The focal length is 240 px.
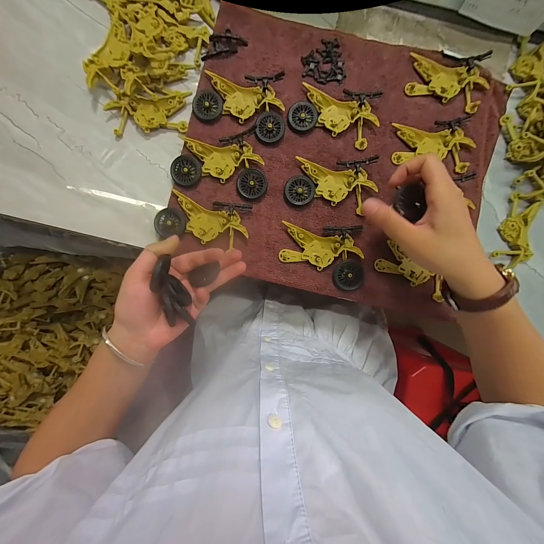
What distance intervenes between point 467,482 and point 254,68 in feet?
1.504

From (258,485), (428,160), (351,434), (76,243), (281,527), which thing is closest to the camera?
(281,527)

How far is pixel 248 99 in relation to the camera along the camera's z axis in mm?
305

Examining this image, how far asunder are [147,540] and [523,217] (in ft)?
1.603

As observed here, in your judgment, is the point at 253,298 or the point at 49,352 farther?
the point at 49,352

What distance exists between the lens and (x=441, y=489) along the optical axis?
157 mm

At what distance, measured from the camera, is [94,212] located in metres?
0.310

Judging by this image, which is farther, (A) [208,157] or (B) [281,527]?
(A) [208,157]

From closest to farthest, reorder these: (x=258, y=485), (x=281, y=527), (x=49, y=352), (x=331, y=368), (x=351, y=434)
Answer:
(x=281, y=527) < (x=258, y=485) < (x=351, y=434) < (x=331, y=368) < (x=49, y=352)

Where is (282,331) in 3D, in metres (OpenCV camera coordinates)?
(0.016, 0.090, 0.369)

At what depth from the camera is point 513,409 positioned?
216 mm

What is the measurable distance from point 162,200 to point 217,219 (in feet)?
0.258

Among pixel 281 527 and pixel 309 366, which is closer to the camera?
pixel 281 527

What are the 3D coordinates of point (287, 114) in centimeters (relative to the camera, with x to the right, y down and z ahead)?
(2.0, -19.8, 30.5)

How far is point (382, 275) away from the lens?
0.310m

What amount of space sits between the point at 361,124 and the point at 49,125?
0.396 m

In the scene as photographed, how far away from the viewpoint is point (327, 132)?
0.313m

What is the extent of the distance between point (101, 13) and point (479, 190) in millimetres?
544

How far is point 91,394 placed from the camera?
0.238m

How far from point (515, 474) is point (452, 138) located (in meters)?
0.349

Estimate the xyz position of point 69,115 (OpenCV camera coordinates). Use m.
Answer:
(-0.257, -0.199, 0.308)

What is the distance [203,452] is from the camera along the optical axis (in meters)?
0.175

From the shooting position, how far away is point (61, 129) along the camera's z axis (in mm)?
308
